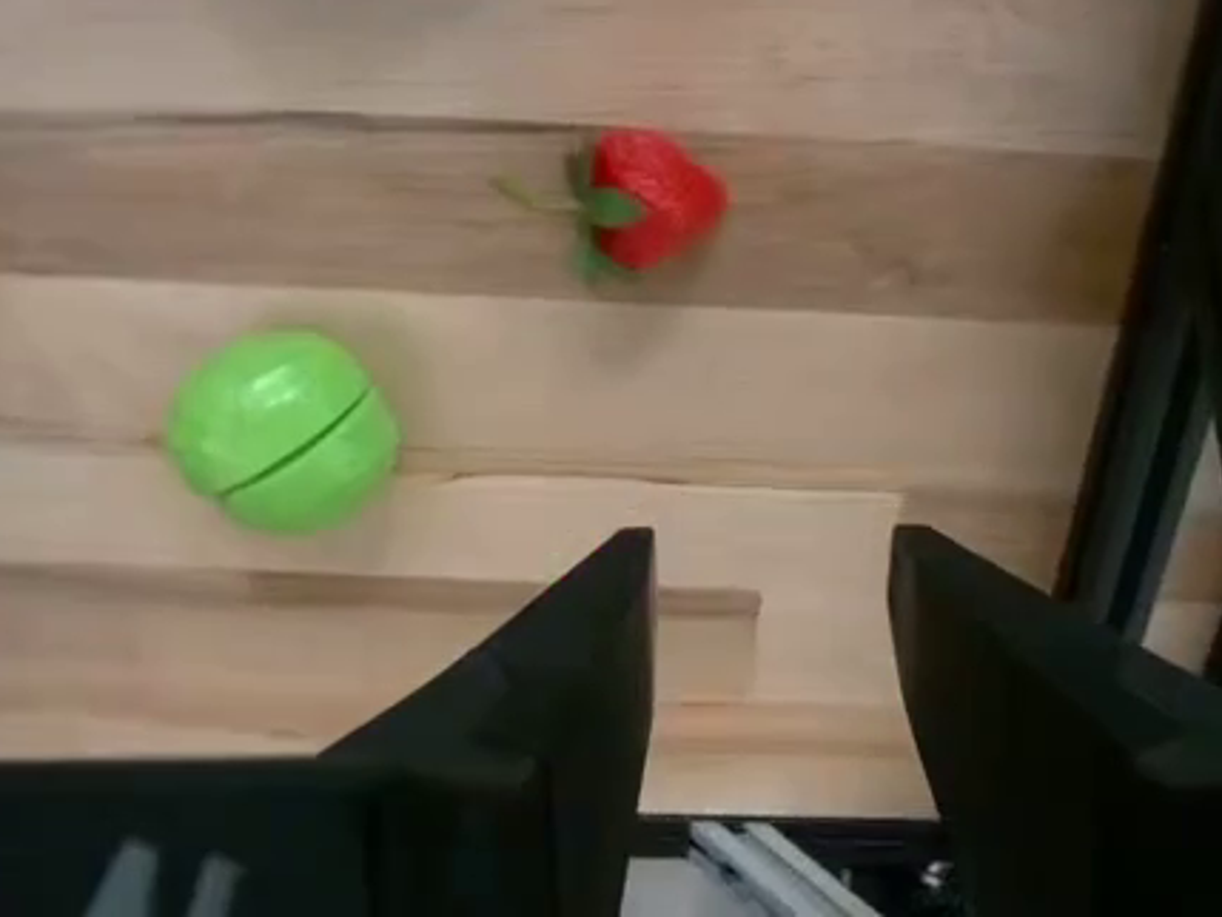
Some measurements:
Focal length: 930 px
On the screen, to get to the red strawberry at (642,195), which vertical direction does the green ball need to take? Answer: up
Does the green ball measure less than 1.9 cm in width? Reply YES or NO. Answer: NO
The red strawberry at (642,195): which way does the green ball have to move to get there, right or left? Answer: right
